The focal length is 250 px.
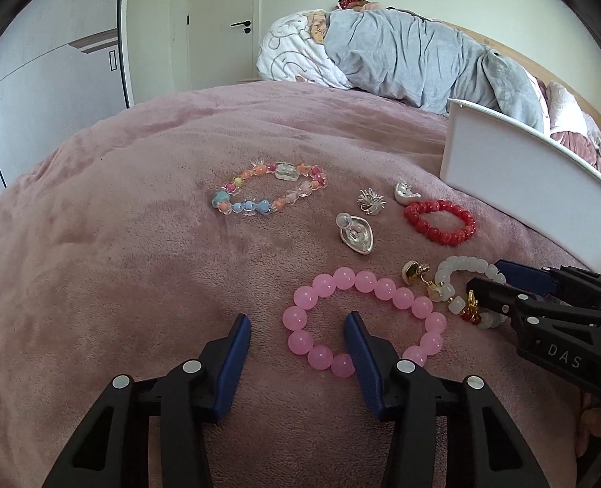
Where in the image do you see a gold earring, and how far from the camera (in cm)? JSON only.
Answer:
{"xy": [413, 270], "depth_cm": 13.1}

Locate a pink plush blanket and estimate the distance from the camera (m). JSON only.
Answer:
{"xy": [112, 264], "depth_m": 0.114}

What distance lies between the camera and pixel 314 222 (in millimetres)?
157

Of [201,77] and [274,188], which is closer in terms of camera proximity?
[274,188]

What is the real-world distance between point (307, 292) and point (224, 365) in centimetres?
5.3

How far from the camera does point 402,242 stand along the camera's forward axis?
151 mm

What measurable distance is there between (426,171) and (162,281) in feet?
0.93

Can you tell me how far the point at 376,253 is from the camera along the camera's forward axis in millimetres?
141

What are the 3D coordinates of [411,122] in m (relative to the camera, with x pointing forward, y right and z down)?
(0.489, 0.260, -0.289)

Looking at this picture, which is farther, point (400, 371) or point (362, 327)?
point (362, 327)

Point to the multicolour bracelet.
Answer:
(268, 191)

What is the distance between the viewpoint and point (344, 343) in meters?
0.10

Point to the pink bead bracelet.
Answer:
[373, 282]

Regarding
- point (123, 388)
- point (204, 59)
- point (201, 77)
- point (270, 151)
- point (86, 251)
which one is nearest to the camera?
point (123, 388)

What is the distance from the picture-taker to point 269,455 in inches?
2.33

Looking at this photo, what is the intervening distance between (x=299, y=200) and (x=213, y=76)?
226.4 centimetres

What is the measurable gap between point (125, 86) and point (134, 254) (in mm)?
1649

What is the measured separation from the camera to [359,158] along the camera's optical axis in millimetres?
251

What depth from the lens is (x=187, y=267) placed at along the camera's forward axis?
119 mm

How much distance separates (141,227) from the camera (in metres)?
0.14

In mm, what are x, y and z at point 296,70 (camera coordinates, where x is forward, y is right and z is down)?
(724, -11, -621)
